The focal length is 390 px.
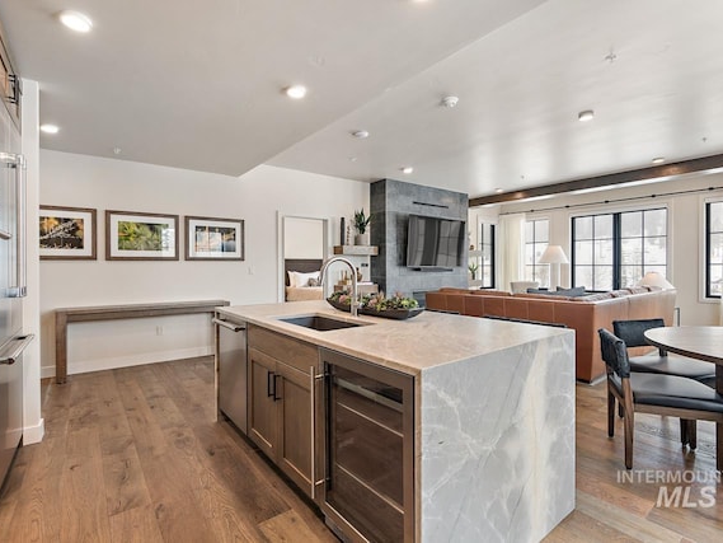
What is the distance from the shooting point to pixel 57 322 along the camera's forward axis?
4.07 meters

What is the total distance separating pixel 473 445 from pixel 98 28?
2786mm

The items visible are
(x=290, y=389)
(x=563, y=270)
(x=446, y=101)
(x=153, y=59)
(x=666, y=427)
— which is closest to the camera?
(x=290, y=389)

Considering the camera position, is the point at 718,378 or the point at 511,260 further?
the point at 511,260

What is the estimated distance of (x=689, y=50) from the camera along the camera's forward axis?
2.80m

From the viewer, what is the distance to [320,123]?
3480mm

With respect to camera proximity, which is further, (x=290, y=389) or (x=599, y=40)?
(x=599, y=40)

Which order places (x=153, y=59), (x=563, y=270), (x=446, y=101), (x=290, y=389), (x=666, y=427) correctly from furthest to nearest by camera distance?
(x=563, y=270)
(x=446, y=101)
(x=666, y=427)
(x=153, y=59)
(x=290, y=389)

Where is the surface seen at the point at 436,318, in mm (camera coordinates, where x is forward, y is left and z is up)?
(2394, -460, -291)

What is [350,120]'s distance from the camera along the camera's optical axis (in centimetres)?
409

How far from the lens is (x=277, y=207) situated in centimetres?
588

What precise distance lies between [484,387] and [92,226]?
15.8 feet

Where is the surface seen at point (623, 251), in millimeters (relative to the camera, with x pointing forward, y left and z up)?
(7630, -5106, 395)

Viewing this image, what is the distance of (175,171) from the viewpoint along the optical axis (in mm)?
5018

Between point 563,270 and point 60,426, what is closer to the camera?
point 60,426

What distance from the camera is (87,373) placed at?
4.41 meters

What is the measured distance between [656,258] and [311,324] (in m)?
7.30

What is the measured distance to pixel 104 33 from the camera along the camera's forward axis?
7.08 ft

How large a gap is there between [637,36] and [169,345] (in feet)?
18.3

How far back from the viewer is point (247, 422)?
2.54 metres

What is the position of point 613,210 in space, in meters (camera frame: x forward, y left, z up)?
(7.64, -4.91, 1.19)

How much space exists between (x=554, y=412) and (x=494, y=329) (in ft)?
1.46

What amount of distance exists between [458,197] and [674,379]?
6.01 metres
